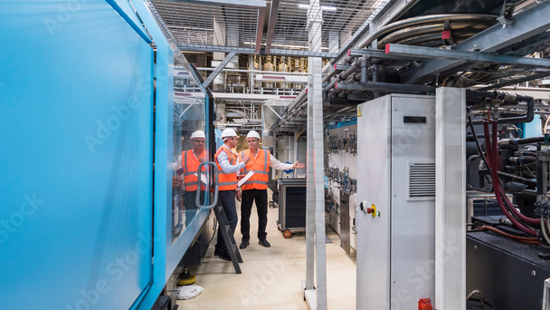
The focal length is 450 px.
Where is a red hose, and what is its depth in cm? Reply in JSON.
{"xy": [498, 185], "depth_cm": 350.9}
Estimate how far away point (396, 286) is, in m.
2.932
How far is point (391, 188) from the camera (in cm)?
293.2
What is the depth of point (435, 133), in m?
2.971
